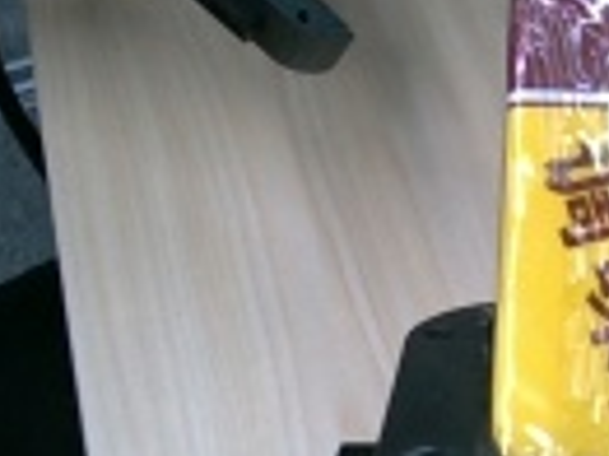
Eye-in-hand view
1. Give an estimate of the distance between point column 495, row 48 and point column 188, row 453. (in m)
Just about 0.155 m.
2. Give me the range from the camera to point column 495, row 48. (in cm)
It's about 32.0 cm away.
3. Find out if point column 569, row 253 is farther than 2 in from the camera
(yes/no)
yes
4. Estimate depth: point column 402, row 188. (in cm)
30.1 cm or so.
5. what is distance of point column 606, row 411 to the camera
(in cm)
It's 7.9 cm away.
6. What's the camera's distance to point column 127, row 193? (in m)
0.327 m.
